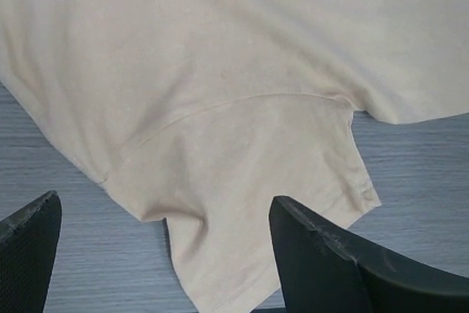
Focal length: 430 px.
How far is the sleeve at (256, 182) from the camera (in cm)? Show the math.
True size ≈ 18.4 cm
Opposite edges: (171, 247), (352, 110)
Size in pixels = sqrt((352 - 171)^2 + (247 - 110)^2) = 227 px
Depth = focal length * true size / size in pixels = 430 * 18.4 / 227 = 34.9 cm
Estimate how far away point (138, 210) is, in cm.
32.0
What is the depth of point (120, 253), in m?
0.320
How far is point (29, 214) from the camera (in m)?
0.123
